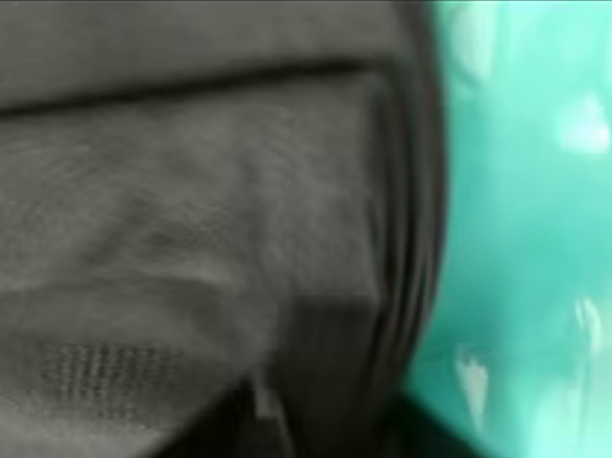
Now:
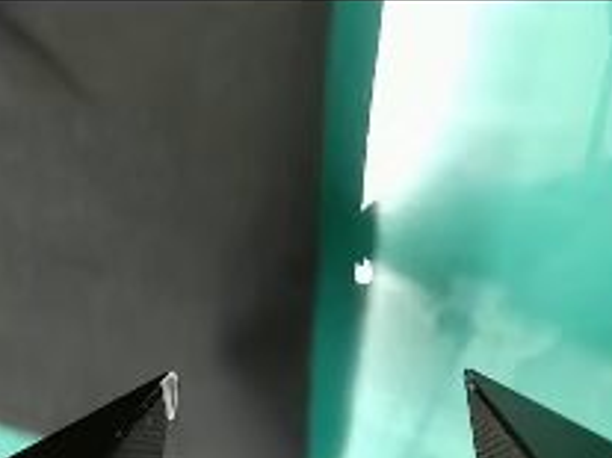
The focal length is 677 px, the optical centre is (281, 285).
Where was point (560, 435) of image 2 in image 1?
on the gripper
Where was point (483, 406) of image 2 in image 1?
on the gripper
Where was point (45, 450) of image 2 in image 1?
on the gripper
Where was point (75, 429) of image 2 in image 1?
on the gripper
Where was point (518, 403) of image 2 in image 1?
on the gripper
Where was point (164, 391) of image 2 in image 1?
on the gripper
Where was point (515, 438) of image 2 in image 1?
on the gripper
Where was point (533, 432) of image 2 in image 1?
on the gripper
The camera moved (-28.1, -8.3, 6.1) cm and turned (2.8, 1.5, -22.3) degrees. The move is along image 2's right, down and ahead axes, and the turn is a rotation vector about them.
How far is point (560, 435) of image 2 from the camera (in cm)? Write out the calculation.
Match in image 1: it moves with the camera, so can't triangulate
Depth by eye ~ 12.6 cm
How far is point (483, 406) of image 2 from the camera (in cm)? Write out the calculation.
Match in image 1: it moves with the camera, so can't triangulate
Depth by eye ~ 15.5 cm
